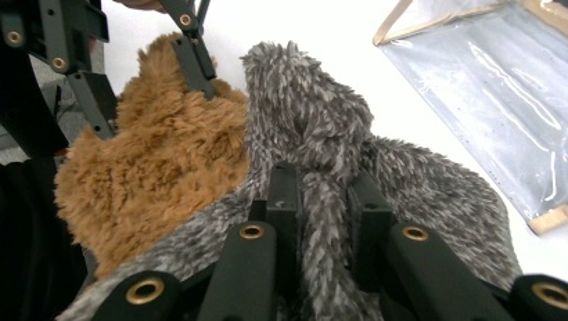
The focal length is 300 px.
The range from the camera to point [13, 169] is 37 cm.
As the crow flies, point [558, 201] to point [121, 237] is 31 cm.
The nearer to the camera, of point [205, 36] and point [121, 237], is point [121, 237].
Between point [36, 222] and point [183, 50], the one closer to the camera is point [183, 50].
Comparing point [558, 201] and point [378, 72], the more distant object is point [378, 72].
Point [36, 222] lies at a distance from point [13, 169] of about 10 cm.
